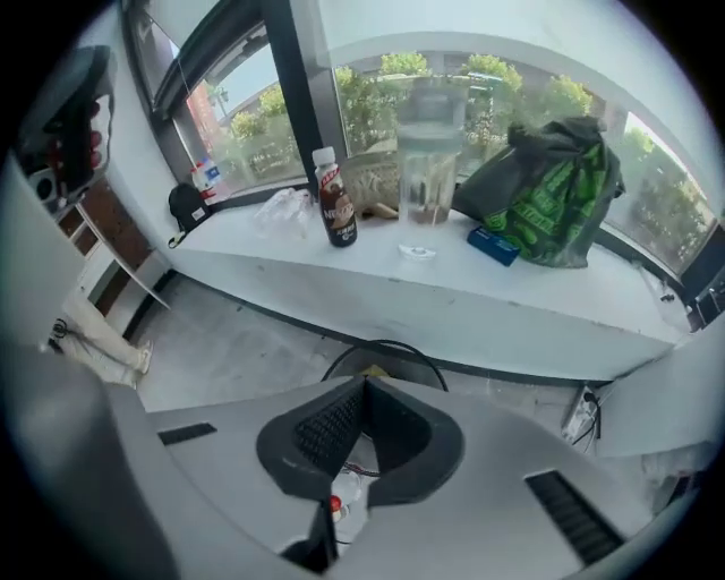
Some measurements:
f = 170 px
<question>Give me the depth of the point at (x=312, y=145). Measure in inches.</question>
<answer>14 in from the camera.</answer>
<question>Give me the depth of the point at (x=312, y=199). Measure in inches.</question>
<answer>17 in from the camera.</answer>
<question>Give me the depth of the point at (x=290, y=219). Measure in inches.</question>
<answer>15 in from the camera.</answer>
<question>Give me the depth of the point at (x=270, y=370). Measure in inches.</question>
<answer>21 in from the camera.</answer>
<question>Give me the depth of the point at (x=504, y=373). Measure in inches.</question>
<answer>17 in from the camera.</answer>
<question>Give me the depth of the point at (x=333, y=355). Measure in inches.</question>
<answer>22 in from the camera.</answer>
